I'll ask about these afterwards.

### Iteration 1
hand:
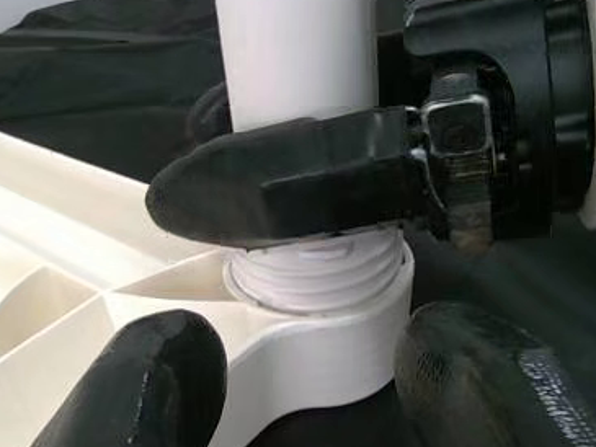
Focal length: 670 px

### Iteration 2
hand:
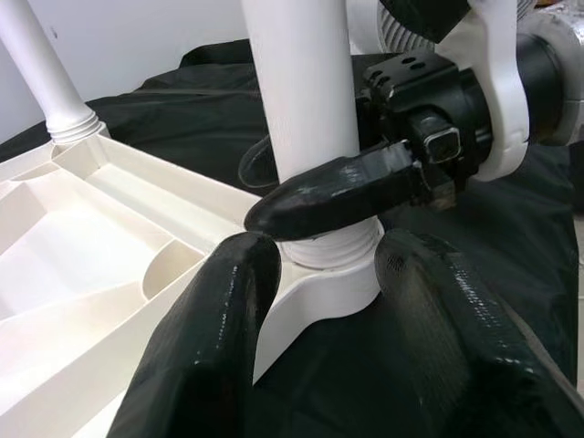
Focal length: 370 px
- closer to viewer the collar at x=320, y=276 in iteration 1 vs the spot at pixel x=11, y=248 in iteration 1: collar at x=320, y=276 in iteration 1
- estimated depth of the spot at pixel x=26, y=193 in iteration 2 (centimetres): 32
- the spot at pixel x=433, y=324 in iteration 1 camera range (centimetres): 10
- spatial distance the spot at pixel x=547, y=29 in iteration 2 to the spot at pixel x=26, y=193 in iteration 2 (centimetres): 37
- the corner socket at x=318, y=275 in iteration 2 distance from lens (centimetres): 18
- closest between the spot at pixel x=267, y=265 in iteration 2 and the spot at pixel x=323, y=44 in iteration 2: spot at pixel x=267, y=265 in iteration 2
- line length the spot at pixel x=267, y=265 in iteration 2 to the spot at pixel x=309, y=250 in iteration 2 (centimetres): 9
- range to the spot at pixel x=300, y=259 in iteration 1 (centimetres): 17
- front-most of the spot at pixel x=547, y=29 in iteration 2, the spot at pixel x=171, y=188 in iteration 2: spot at pixel x=547, y=29 in iteration 2
